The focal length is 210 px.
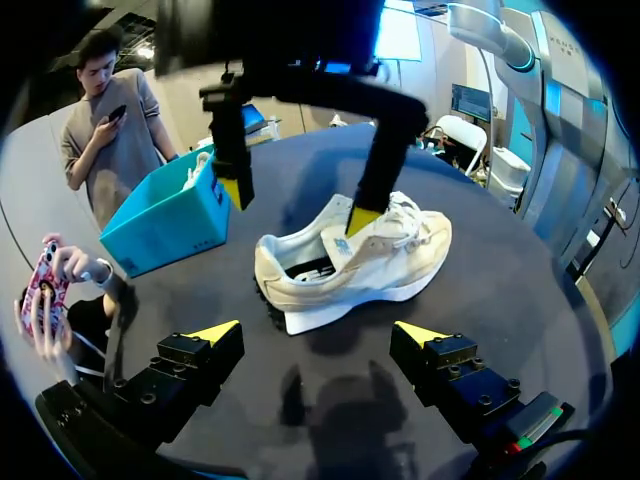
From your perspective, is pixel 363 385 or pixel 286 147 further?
pixel 286 147

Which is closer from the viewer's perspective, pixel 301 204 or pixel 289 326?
pixel 289 326

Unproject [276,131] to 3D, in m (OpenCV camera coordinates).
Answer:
(-0.336, -0.911, 1.506)

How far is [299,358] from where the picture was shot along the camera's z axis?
230 millimetres

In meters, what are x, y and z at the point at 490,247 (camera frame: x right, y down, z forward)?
(0.315, 0.005, 0.292)

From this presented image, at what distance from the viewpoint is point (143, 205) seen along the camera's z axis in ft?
1.591

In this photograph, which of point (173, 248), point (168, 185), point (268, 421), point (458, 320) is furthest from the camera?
point (168, 185)

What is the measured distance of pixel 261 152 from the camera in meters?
0.796

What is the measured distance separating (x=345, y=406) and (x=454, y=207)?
1.376 feet

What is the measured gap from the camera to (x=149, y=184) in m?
0.530

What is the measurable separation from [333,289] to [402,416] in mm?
167

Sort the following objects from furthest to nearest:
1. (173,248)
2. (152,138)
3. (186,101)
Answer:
(186,101)
(152,138)
(173,248)

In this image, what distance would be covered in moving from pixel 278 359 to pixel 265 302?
89 millimetres

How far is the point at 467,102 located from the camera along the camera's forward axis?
5.123ft

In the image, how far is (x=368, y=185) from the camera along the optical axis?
0.402ft

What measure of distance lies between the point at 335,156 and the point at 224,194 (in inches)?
14.32

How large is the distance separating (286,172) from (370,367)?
55.1 centimetres

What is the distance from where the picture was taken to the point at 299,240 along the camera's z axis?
0.252 meters

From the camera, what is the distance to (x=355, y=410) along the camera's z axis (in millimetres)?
175

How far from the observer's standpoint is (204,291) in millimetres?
324

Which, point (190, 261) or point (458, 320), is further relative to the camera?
point (190, 261)

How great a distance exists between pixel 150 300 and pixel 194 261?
13.3 centimetres

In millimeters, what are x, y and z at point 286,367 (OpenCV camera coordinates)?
(-38, 148, 223)
